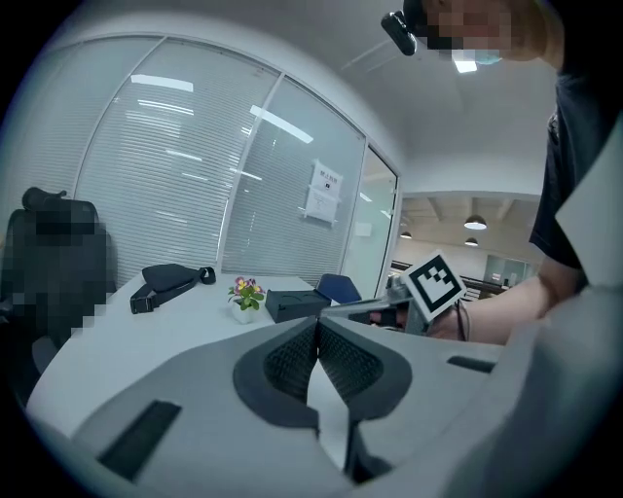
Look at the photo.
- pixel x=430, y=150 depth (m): 1.70
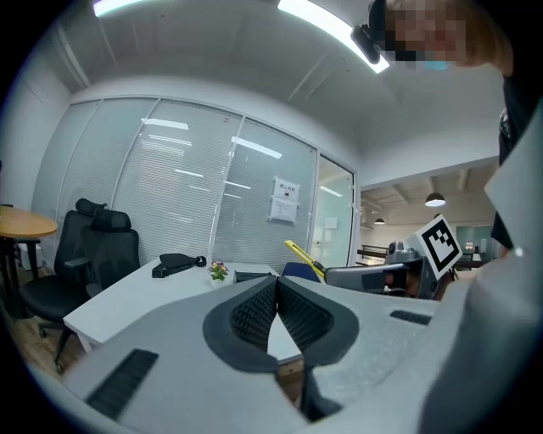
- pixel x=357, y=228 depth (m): 1.88
